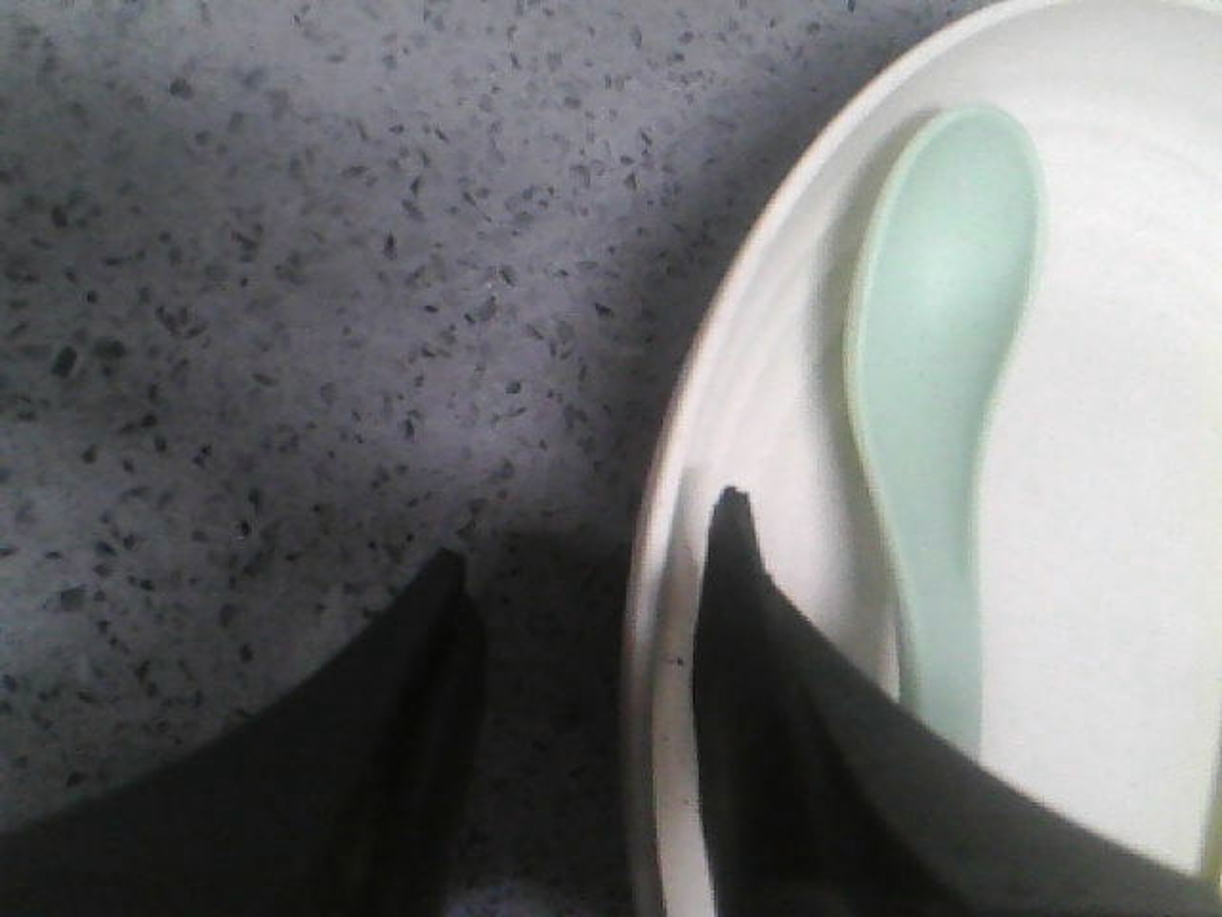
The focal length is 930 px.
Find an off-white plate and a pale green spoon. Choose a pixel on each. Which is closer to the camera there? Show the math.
Off-white plate: pixel (1100, 486), depth ≈ 18.9 cm
Pale green spoon: pixel (951, 237), depth ≈ 15.6 cm
Compare the depths: 15.6 < 18.9
Closer to the camera: pale green spoon
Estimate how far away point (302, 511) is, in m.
0.13
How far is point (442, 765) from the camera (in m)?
0.10
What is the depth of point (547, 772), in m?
0.14
